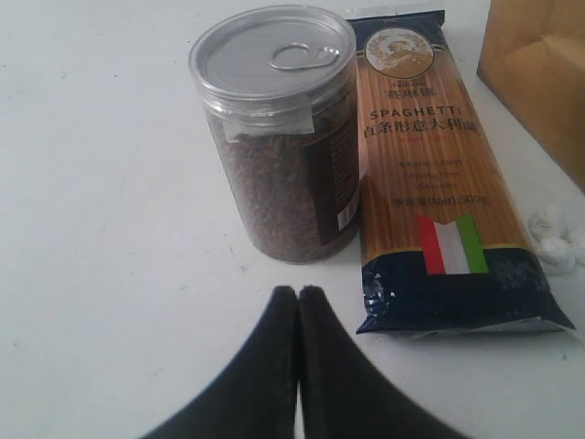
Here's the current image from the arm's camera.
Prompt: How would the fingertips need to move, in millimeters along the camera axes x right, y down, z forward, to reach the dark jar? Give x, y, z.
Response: [-7, -51, 79]

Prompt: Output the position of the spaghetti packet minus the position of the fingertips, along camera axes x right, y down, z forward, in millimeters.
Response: [80, -52, 145]

